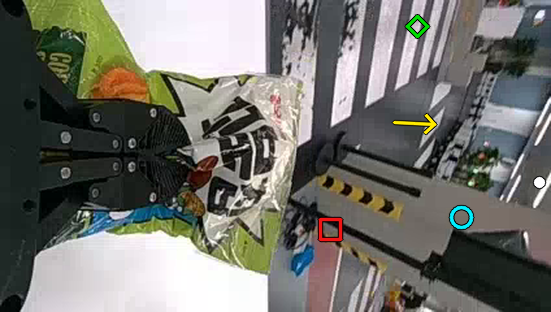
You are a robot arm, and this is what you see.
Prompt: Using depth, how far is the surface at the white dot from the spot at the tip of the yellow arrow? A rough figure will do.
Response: 3.1 m

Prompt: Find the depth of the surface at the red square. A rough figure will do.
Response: 2.8 m

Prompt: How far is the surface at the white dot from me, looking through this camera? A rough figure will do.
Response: 7.2 m

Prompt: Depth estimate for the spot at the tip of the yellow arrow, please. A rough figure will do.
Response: 7.1 m

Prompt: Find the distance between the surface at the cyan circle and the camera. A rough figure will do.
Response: 2.2 m

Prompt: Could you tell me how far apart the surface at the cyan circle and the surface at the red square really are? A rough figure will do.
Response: 1.1 m

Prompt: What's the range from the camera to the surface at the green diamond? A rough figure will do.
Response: 3.6 m

